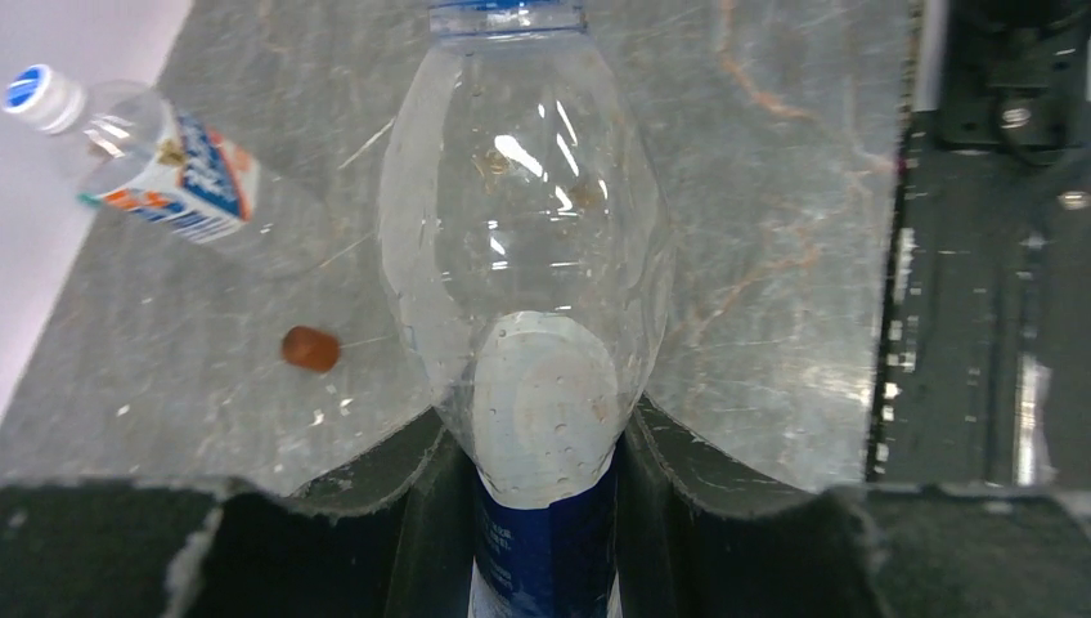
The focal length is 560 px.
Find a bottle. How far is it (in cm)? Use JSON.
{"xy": [146, 161], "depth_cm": 31.0}
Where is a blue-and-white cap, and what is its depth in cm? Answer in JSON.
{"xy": [43, 97], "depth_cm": 27.8}
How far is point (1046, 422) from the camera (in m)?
0.268
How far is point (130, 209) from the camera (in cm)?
33.2
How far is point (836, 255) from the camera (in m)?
0.324
